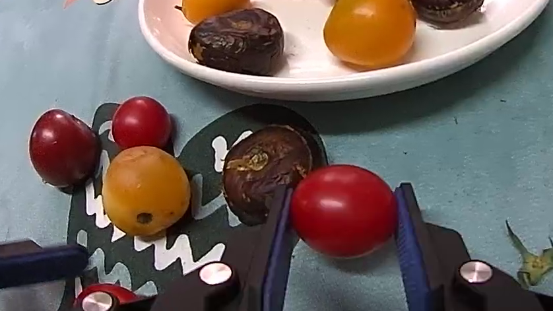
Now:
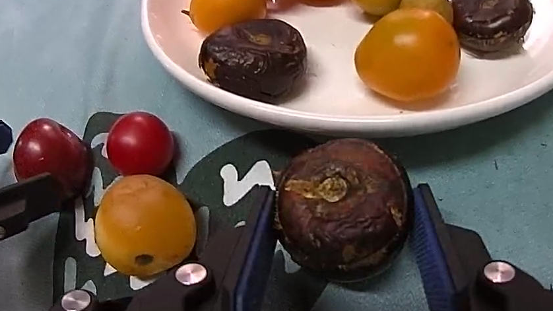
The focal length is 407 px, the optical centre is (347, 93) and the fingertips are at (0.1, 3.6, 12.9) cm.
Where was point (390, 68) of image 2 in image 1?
[353, 38]
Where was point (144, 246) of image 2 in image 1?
[144, 204]
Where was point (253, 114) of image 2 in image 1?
[237, 87]
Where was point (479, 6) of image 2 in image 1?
out of view
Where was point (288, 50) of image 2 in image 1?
[265, 32]
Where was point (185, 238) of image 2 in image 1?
[180, 196]
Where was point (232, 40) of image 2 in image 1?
[216, 26]
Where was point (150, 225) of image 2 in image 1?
[148, 183]
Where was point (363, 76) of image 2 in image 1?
[331, 48]
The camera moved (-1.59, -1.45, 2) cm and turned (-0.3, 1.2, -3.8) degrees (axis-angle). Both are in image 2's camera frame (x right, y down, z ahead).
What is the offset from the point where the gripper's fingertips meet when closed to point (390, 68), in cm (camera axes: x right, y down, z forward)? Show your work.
Same point in image 1: (353, 38)
Lens distortion: small
Corrected for the turn = (353, 38) rotated by (0.3, -1.2, 3.8) degrees = (348, 36)
Shift in x = 348 - 390 = -42 px
Pixels from centre = 348 - 347 = 1 px
Depth = (focal length * move right - pixels from centre * move ahead) / shift = (407 * (-1.59) - 1 * 2) / (-42) = (-647.13 - 2) / (-42) = -649.13 / (-42) = 15.5 cm
Right of the camera = (x - centre x) * depth / focal length = (390 - 347) * 15.5 / 407 = 1.6 cm
Down from the camera = (y - centre y) * depth / focal length = (68 - 93) * 15.5 / 407 = -1.0 cm
From the fingertips = (right, down, depth) - fingertips = (1.6, -1.0, 15.5) - (0.1, 3.6, 12.9) = (1.5, -4.6, 2.6) cm
Would the fingertips close on that exact spot? no
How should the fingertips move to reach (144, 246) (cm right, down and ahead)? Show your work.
Same point in image 1: (144, 204)
Lens distortion: too large to triangulate
Estimated depth: about 11.6 cm
Right of the camera: about -6.7 cm
Down from the camera: about 5.1 cm
From the fingertips = (right, down, depth) - fingertips = (-6.7, 5.1, 11.6) - (0.1, 3.6, 12.9) = (-6.8, 1.5, -1.3) cm
Would the fingertips close on that exact spot? no
